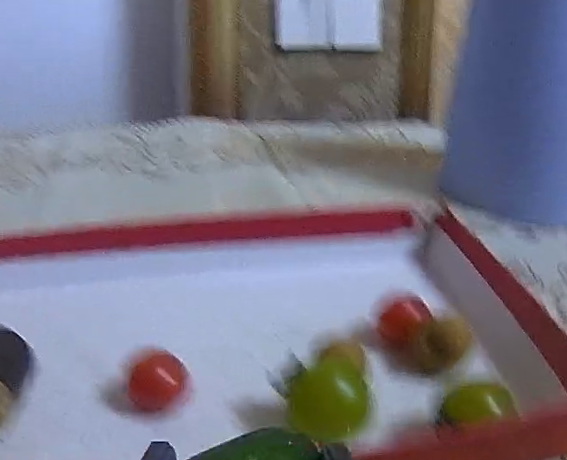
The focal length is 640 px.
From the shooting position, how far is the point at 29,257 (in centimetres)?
33.8

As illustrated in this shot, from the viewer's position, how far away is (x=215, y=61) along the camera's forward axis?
2.918 feet

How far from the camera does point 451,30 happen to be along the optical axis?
1.06 meters

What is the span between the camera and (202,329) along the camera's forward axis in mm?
317

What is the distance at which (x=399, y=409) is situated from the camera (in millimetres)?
267

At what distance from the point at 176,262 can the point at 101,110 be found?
665 mm

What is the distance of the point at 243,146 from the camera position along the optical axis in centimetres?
61.4

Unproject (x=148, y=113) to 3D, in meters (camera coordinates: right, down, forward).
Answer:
(-0.209, -0.184, 0.982)

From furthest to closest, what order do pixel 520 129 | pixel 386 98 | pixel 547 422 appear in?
1. pixel 386 98
2. pixel 520 129
3. pixel 547 422

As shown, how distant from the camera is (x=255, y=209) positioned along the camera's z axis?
47.3cm

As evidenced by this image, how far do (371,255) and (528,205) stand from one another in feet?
0.53

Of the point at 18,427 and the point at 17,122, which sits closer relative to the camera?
the point at 18,427

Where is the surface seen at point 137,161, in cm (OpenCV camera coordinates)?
(-12.8, -6.2, 55.8)

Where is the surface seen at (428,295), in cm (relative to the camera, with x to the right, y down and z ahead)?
(8.1, 3.6, 35.4)

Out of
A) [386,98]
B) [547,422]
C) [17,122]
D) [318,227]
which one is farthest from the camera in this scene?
[386,98]

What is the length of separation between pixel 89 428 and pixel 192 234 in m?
0.14

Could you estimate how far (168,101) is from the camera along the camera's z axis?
98.7 centimetres

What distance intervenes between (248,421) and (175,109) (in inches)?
31.31

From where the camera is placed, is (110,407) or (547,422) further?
(110,407)

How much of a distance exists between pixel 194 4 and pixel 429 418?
0.73 m

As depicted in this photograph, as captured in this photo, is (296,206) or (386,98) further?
(386,98)

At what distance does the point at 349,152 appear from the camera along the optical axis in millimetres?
615

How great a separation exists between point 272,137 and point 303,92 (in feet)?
1.13
